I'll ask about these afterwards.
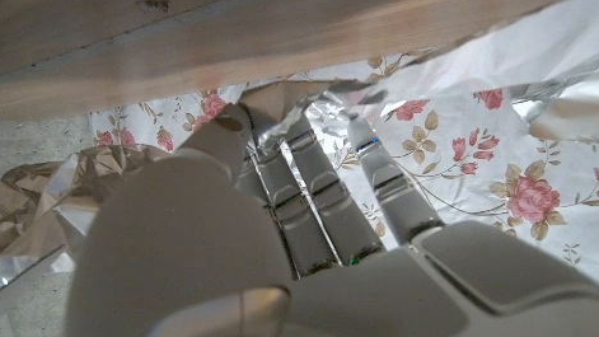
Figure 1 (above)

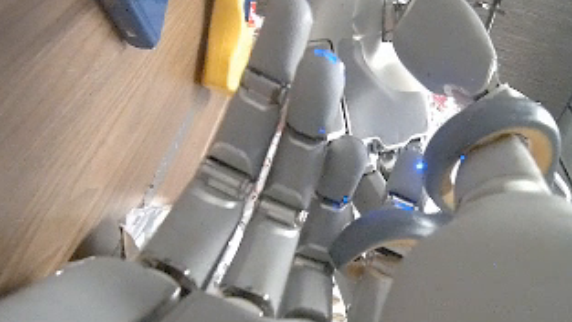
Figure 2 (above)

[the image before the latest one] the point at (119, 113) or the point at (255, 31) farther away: the point at (119, 113)
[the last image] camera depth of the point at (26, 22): 25.0 centimetres
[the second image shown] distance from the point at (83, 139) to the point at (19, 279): 9.7 centimetres
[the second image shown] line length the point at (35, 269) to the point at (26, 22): 13.6 centimetres
